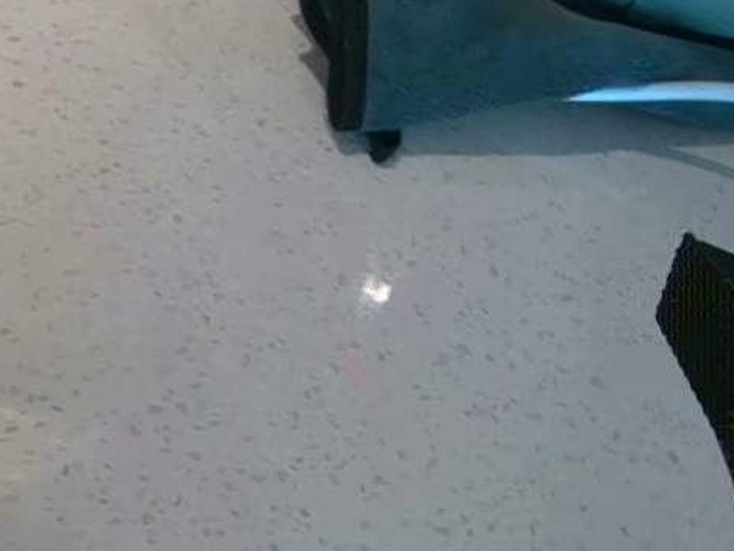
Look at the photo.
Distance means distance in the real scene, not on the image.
The spot at 507,327 and the spot at 293,100 are 12.5cm apart.
The distance between the camera and the spot at 435,277 comes out to 37.8cm.
Measured from the camera, the spot at 293,100 is 40.8cm away.
The spot at 388,2 appears at a camera distance of 39.2cm.
